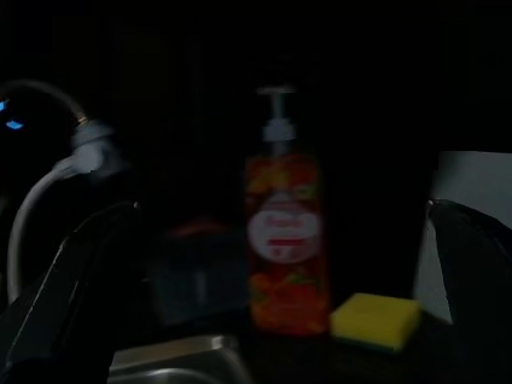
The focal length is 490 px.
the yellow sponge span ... 89 mm
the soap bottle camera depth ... 502 mm
